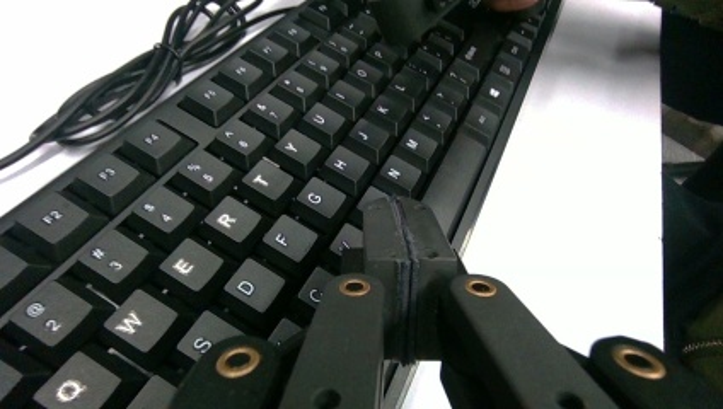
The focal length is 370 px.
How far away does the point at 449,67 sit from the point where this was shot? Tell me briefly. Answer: Somewhere near 198 mm.
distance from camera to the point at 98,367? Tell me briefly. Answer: It's 92 mm away.
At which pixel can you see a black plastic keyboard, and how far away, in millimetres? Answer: 282,171, 134 mm
